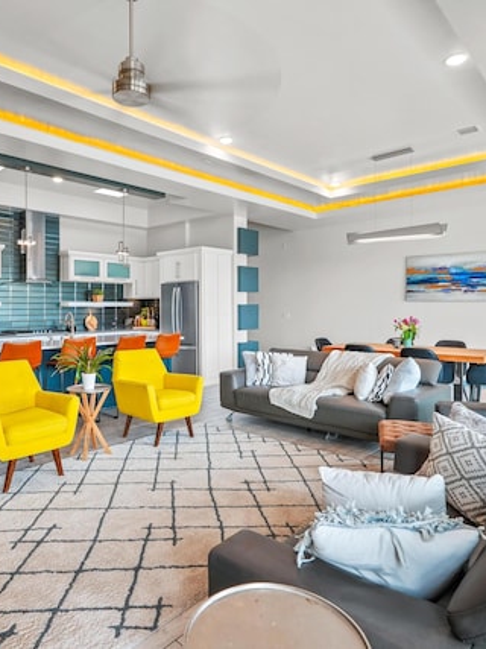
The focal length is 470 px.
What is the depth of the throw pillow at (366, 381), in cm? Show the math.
Endpoints: (371, 362), (360, 400)
Real size: about 36.5 cm
Apparent size = sqrt((371 - 360)^2 + (400 - 362)^2) = 40 px
Distance from the camera = focal length * real size / apparent size = 470 * 36.5 / 40 = 428.9 cm
